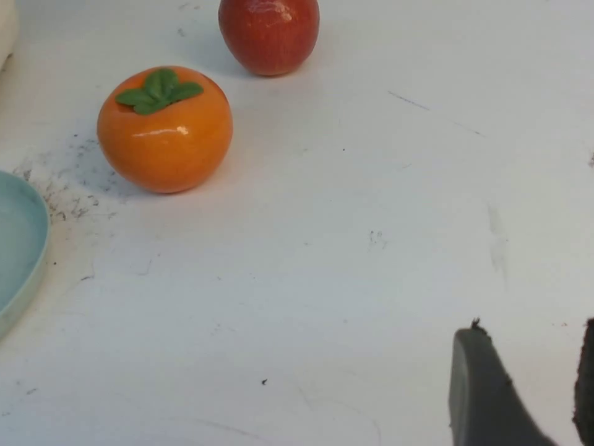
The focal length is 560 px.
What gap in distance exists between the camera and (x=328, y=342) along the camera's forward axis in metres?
0.266

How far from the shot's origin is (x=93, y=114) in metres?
0.456

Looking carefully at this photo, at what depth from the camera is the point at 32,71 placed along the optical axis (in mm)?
526

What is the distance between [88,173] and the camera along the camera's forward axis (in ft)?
1.290

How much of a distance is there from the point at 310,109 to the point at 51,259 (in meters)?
0.211

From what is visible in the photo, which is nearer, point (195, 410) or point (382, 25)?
point (195, 410)

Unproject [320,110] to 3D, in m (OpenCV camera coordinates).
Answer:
(0.018, -0.085, 0.426)

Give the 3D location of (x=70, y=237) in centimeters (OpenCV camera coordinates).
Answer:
(-13.6, 0.9, 34.4)

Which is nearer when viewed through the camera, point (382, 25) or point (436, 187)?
point (436, 187)

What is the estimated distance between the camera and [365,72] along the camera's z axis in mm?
463

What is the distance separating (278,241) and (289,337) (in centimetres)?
6.9

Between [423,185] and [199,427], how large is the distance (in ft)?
0.638

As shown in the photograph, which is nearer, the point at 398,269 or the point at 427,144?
the point at 398,269

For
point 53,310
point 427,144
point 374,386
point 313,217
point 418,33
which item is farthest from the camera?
point 418,33

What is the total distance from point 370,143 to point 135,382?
0.219m

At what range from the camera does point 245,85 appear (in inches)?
18.40

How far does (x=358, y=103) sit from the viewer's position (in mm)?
428

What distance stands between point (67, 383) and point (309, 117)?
0.247 metres

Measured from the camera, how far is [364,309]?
27.9 cm

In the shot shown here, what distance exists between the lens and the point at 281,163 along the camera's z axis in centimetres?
37.9

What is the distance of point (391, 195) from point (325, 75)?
0.166 metres

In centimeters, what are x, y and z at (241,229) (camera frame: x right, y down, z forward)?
(-3.3, 0.4, 33.4)

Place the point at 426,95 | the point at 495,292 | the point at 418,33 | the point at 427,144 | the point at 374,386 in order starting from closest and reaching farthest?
the point at 374,386, the point at 495,292, the point at 427,144, the point at 426,95, the point at 418,33
